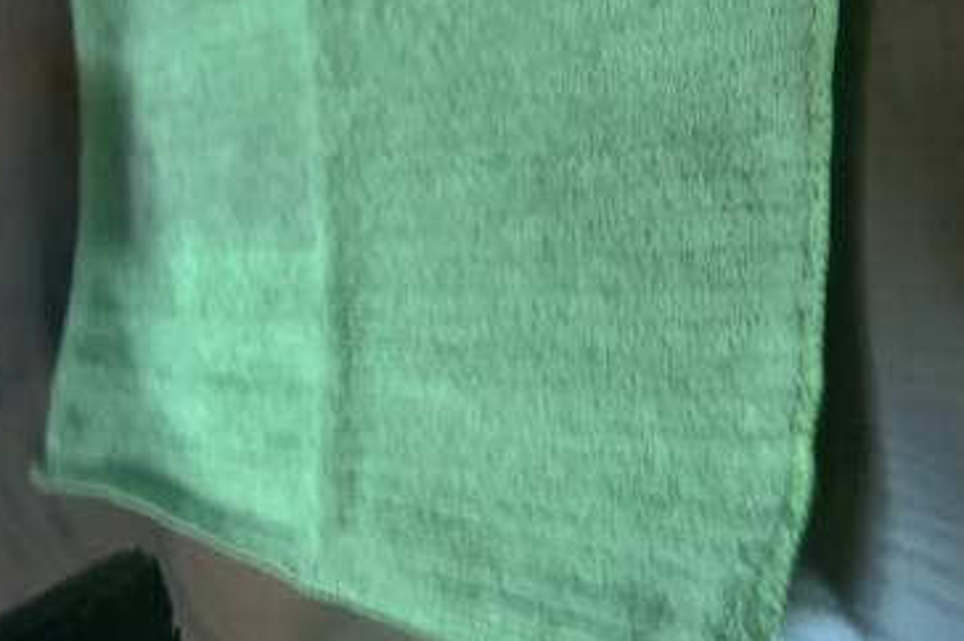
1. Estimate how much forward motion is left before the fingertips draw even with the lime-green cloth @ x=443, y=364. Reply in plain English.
About 115 millimetres.
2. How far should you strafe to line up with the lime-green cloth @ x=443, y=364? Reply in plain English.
It's 31 millimetres left.
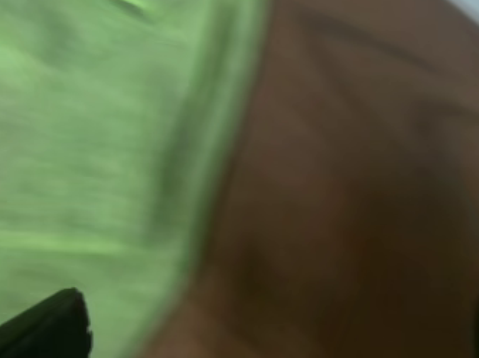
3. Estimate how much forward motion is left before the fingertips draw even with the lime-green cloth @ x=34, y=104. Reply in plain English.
About 134 millimetres.
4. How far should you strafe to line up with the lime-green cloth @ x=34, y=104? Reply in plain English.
It's 114 millimetres left.
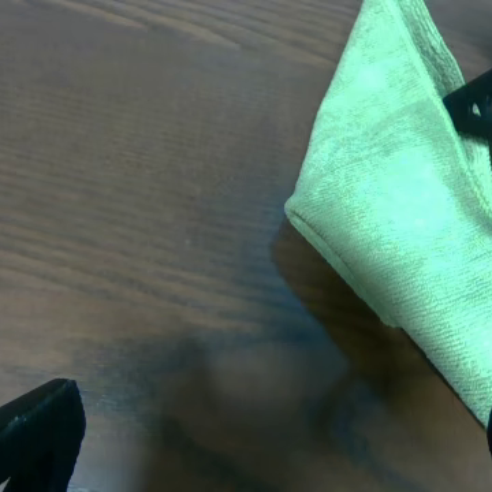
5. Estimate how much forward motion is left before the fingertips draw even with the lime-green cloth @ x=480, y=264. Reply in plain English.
About 86 millimetres.
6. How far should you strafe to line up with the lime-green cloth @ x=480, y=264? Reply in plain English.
It's 80 millimetres right.
